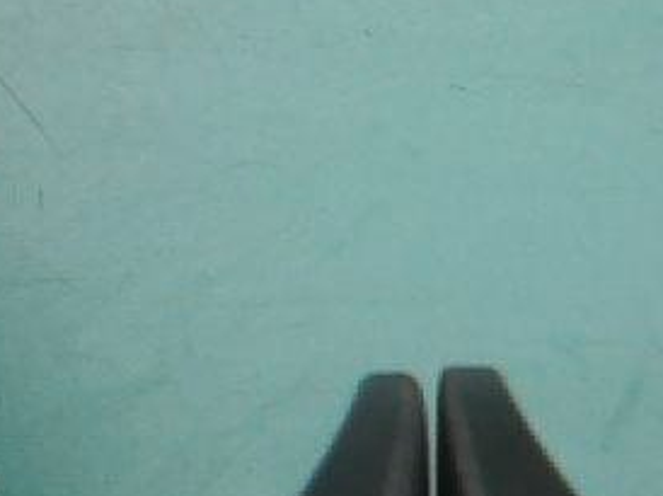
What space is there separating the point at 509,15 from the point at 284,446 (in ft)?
0.468

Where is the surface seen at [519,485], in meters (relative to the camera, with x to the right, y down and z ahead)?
(0.014, 0.018, 0.093)

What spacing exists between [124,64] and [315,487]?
254mm

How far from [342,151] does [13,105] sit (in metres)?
0.089

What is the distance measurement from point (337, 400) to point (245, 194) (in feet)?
0.202

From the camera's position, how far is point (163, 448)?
0.911 ft

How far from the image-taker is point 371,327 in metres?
0.292

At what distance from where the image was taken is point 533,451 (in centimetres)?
9.9

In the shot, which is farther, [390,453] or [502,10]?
[502,10]

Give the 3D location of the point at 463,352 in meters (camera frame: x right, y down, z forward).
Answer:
(0.032, 0.025, 0.288)

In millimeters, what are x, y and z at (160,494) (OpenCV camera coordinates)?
(-37, 54, 273)

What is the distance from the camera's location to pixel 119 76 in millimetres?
331

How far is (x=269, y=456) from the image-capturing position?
0.906 ft

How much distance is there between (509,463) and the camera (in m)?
0.096

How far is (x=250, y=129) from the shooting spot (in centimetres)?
32.2

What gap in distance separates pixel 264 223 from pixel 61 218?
5.1 cm

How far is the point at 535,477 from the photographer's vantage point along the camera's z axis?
94 mm

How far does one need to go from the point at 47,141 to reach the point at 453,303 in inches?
4.55

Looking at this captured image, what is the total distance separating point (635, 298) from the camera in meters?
0.294

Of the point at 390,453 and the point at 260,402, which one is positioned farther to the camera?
the point at 260,402
